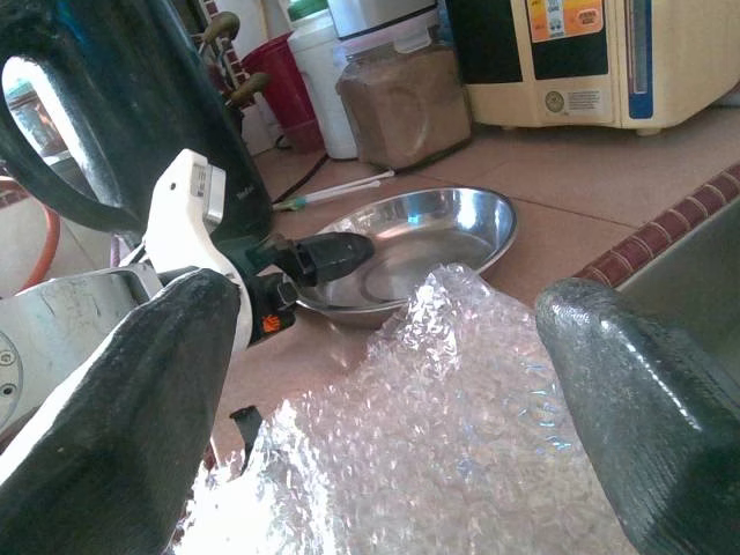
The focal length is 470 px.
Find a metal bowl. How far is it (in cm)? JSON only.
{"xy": [422, 230], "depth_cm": 36.5}
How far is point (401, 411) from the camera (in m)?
0.16
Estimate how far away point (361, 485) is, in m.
0.14
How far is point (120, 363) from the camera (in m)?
0.06
